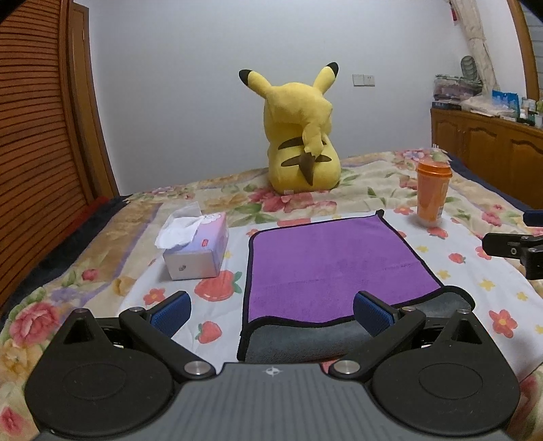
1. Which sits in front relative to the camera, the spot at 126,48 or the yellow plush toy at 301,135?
The yellow plush toy at 301,135
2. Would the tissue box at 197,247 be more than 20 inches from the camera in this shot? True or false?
False
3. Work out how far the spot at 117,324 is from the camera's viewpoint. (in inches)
3.3 inches
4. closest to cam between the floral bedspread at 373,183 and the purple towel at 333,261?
The purple towel
